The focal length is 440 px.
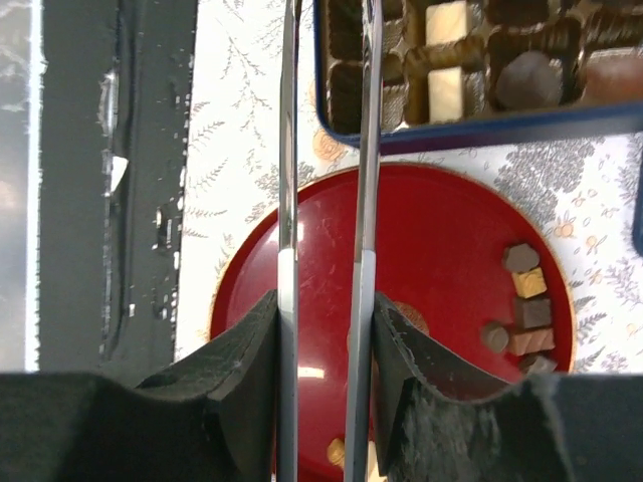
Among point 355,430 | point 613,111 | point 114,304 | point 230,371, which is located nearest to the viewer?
point 230,371

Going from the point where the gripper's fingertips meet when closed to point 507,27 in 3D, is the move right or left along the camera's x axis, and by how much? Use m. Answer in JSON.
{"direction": "right", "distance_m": 0.094}

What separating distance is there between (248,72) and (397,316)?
293 mm

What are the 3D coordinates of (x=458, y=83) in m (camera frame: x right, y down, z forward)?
(0.075, -0.086, 0.238)

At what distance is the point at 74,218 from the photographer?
0.365 meters

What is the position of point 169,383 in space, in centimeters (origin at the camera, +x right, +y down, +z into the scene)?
(-2.5, 2.3, 7.1)

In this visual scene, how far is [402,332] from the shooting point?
3.97 inches

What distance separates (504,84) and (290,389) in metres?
0.192

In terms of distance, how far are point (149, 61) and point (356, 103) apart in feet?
0.633

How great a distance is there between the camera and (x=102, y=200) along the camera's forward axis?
1.192ft

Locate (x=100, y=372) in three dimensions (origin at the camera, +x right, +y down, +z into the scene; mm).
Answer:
(-194, 116, 382)

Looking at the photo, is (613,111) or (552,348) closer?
(613,111)

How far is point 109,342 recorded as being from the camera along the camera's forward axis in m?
0.380

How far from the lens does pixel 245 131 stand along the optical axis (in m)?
0.357

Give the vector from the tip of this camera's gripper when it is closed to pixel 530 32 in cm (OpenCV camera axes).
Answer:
(10.4, -12.5, 6.8)

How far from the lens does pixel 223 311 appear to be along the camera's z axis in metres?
0.366

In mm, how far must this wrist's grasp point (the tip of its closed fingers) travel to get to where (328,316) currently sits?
229

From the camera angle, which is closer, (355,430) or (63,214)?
(355,430)

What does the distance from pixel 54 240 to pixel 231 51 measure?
216 millimetres

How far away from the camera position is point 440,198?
0.358 metres

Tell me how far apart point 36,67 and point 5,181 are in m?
0.096

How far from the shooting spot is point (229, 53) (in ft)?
1.146

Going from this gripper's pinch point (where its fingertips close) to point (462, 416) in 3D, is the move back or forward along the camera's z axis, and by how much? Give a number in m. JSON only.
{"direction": "back", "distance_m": 0.104}

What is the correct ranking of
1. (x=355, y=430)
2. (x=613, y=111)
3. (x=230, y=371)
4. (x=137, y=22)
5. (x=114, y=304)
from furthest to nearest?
(x=114, y=304)
(x=137, y=22)
(x=613, y=111)
(x=355, y=430)
(x=230, y=371)

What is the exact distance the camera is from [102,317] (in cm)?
37.6

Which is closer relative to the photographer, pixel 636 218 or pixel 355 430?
pixel 355 430

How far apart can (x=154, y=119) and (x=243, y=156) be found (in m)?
0.078
